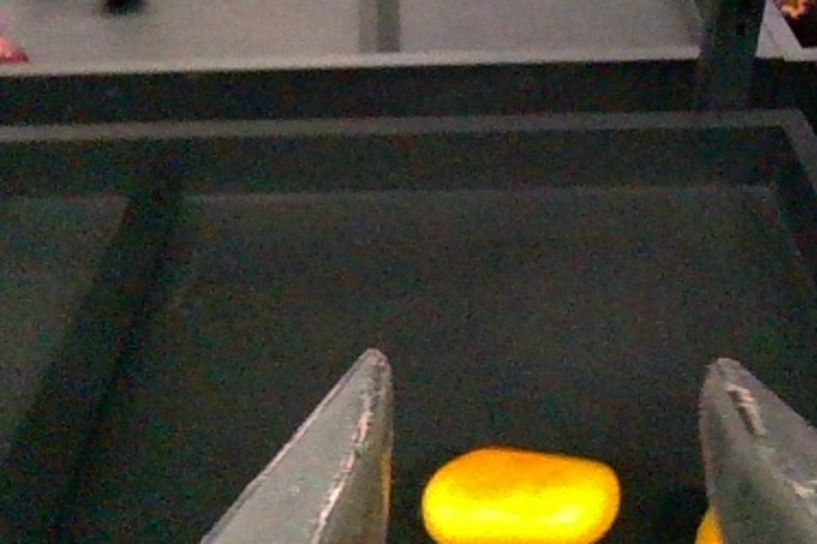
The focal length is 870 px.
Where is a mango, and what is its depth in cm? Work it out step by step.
Position in the image: (503, 503)
Edge pixels: (422, 503), (619, 503)
Size in the image = 619 - 422 = 197 px
Real size: about 12.2 cm
Distance = focal length * real size / size in the image = 870 * 12.2 / 197 = 53.9 cm
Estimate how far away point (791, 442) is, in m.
0.082
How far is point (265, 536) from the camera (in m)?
0.069
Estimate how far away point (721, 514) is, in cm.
9.3
